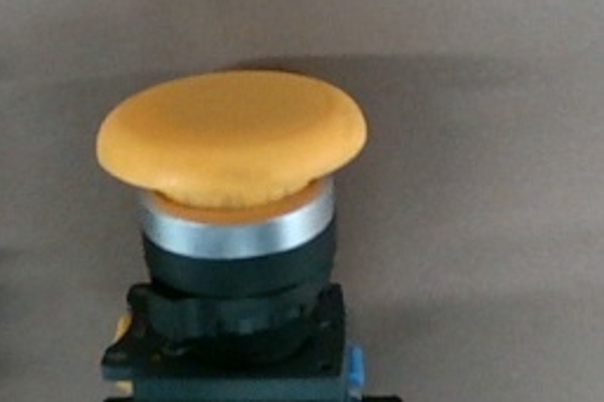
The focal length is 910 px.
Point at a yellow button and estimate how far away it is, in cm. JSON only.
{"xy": [224, 139], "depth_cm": 13.0}
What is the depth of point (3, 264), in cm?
17.1
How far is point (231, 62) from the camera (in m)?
0.16
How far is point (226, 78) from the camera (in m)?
0.15
